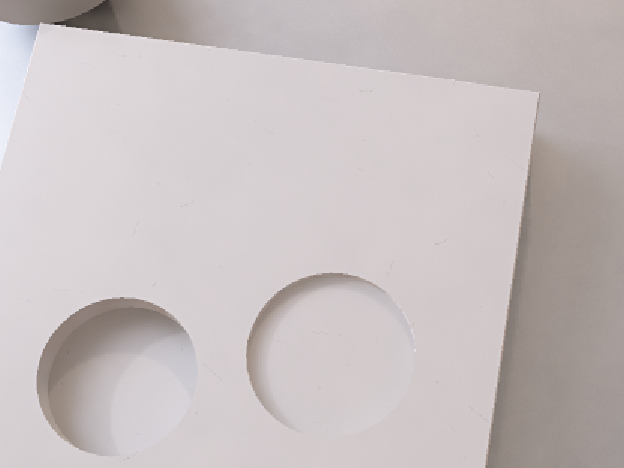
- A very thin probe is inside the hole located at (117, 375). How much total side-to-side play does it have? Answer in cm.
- 4.8 cm
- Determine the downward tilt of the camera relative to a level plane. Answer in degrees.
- 71°
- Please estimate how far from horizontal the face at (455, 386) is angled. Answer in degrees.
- 0°
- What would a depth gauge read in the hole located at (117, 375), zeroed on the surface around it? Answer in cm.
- 1.1 cm
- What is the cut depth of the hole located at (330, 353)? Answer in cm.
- 0.3 cm
